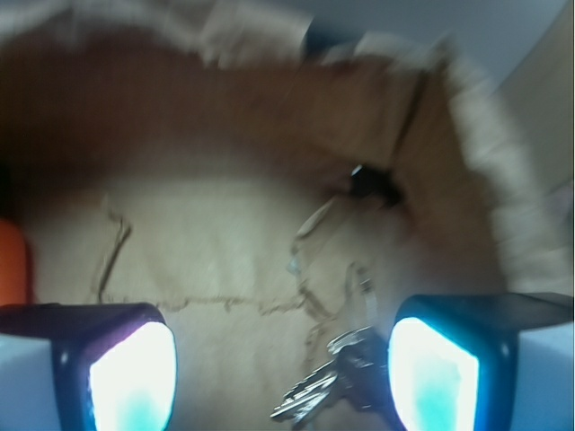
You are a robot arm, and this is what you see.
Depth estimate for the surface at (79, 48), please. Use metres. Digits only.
0.105
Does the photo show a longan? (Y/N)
N.
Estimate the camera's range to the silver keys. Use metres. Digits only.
0.144
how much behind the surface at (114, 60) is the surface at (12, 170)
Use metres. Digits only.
0.030
